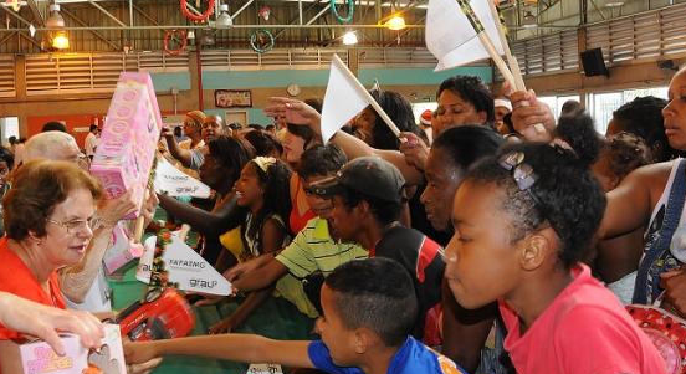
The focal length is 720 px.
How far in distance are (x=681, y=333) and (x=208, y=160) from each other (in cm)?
377

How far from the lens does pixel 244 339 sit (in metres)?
2.27

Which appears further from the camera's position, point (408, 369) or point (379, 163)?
point (379, 163)

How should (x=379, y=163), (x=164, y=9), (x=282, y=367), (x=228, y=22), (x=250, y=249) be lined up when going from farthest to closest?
(x=164, y=9)
(x=228, y=22)
(x=250, y=249)
(x=282, y=367)
(x=379, y=163)

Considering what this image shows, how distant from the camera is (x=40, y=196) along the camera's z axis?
197 centimetres

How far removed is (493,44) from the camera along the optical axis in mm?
2734

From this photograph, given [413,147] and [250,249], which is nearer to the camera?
[413,147]

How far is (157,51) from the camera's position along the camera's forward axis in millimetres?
18081

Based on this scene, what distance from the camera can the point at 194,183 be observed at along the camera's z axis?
3500 millimetres

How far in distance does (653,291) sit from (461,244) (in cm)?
91

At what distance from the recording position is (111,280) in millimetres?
5309

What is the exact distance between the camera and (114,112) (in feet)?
7.70

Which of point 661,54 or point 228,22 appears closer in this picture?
point 228,22

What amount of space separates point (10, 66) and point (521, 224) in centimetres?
1824

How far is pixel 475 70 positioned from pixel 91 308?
1796 centimetres

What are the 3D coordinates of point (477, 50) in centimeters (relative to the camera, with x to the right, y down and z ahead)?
(50, -50, 273)

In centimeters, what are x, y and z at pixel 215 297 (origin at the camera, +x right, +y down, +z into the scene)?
(-82, 71, 459)

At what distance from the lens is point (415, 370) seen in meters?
1.73

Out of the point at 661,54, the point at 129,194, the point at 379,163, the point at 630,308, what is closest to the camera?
the point at 630,308

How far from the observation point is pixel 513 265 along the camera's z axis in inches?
60.0

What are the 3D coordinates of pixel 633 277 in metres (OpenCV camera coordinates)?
(0.97, 0.31, 2.48)

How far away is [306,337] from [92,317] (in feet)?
8.16

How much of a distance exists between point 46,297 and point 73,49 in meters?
17.2
